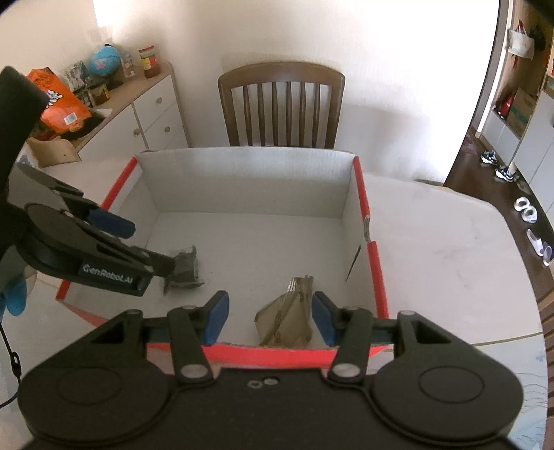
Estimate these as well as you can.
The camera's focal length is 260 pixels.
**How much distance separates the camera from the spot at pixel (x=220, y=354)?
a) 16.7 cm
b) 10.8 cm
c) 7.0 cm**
a

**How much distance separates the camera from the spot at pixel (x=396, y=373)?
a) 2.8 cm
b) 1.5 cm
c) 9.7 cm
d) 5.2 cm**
d

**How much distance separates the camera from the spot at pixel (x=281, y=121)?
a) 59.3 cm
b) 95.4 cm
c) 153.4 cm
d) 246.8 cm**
b

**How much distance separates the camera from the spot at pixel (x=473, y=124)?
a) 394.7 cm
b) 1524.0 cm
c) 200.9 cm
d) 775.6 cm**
c

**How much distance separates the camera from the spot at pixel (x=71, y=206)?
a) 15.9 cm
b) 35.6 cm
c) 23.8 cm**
a

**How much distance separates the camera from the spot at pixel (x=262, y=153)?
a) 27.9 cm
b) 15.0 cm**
a

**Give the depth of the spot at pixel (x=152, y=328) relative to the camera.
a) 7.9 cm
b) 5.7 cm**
a

